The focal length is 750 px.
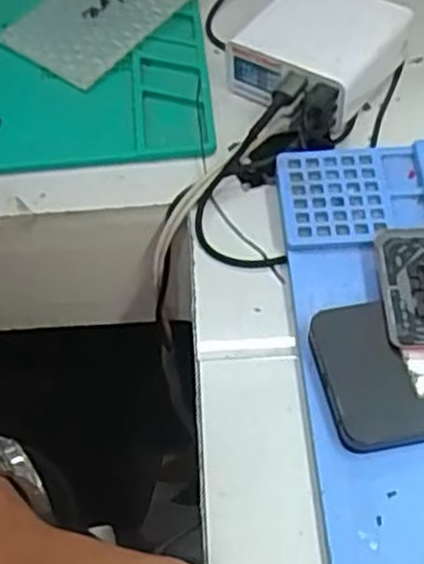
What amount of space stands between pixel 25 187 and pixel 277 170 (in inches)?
6.12

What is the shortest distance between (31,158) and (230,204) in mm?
134

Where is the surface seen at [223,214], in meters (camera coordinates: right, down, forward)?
(0.007, -0.039, 0.453)

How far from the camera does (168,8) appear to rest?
558 millimetres

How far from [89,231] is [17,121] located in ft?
0.323

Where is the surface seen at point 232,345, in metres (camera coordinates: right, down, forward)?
(0.011, 0.034, 0.398)

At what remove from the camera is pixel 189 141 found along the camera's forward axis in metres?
0.496

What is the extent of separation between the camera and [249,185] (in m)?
0.471

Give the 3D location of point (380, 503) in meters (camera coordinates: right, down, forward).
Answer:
(0.076, 0.100, 0.330)

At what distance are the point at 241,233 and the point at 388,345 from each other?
0.119 m

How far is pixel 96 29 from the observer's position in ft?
1.813

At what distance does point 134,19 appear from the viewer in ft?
1.814

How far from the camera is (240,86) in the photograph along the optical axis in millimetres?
522

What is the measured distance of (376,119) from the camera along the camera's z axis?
52.1 centimetres

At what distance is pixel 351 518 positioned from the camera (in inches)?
12.82

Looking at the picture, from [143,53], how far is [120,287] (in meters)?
0.164

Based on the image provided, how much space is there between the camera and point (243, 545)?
0.328 meters
